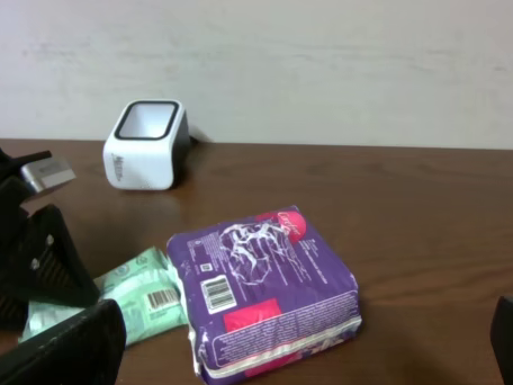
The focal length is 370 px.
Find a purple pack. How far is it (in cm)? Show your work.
Pixel: (272, 287)
Opposite edges: (188, 314), (351, 273)
Apparent span = √((351 − 188)² + (314 − 273)²) = 168 px
True span ≈ 11.4 cm
Depth = focal length × true span / apparent span = 370 × 11.4 / 168 = 25.1 cm
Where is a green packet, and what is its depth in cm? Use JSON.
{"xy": [142, 284], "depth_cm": 28.4}
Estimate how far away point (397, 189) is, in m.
0.478
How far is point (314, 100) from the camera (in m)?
0.563
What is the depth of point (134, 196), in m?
0.462
